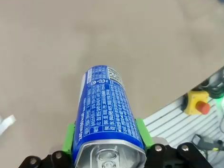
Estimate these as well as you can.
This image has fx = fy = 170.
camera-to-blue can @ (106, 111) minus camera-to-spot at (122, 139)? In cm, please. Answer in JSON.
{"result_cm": 2.3}
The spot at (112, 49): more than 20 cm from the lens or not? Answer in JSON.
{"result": true}
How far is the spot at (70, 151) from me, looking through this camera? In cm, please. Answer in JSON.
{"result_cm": 11.3}
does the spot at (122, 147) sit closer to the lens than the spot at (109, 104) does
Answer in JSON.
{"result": true}
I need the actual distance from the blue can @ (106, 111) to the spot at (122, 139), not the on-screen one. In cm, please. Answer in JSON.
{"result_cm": 3.0}
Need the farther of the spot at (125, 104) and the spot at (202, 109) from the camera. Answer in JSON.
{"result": "spot at (202, 109)"}
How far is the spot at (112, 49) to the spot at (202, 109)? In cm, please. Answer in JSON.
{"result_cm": 34.8}
